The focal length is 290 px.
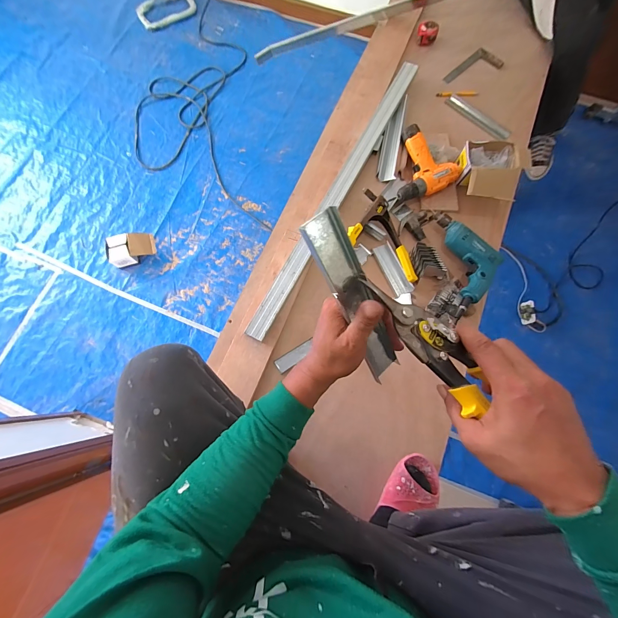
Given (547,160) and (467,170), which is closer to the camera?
(467,170)

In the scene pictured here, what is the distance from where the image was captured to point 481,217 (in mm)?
847

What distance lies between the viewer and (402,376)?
2.390ft

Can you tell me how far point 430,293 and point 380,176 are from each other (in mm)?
378

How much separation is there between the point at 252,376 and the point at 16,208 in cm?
189.2

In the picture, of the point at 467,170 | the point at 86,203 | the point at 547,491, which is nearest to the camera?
the point at 547,491

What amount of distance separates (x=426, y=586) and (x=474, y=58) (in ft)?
4.64

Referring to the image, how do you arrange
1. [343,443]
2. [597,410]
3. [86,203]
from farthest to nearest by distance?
[86,203] > [597,410] > [343,443]

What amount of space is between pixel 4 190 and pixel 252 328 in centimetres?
197.1

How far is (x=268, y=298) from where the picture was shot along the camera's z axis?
740 millimetres

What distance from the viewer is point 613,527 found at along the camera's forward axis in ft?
0.68

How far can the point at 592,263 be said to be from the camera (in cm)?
156.0

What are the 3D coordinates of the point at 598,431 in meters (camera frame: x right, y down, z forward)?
(1.321, 0.559, 1.346)

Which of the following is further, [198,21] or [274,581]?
[198,21]

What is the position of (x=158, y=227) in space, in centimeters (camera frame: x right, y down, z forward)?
(-83.2, -45.5, 163.4)

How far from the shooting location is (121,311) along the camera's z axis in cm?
149.5

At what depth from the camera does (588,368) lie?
144.0cm

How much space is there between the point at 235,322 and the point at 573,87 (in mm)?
1515

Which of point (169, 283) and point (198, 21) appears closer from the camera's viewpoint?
point (169, 283)

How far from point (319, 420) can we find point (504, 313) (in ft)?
4.18

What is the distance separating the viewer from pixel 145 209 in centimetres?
165.7

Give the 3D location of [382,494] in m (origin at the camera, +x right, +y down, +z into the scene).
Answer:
(0.159, 0.403, 0.638)

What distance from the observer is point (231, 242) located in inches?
62.63
